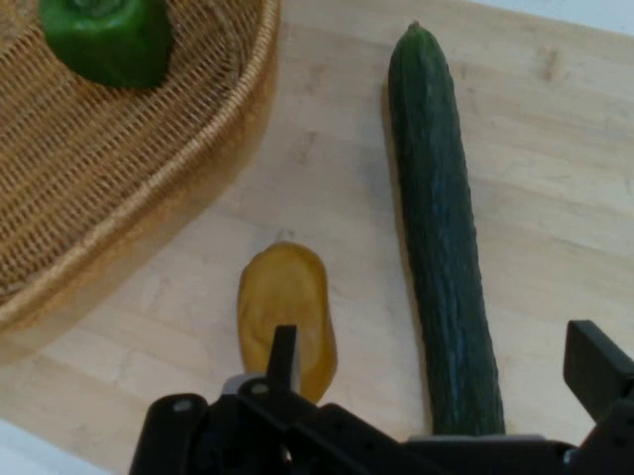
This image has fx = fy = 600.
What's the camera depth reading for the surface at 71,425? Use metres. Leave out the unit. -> 0.371
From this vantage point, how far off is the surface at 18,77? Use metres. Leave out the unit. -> 0.442
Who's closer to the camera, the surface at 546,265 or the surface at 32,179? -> surface at 546,265
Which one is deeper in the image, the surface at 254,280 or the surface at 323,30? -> surface at 323,30
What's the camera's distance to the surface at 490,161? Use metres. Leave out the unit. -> 0.379
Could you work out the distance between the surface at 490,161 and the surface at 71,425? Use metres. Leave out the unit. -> 0.307
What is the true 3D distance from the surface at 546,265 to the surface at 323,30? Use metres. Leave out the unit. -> 0.225
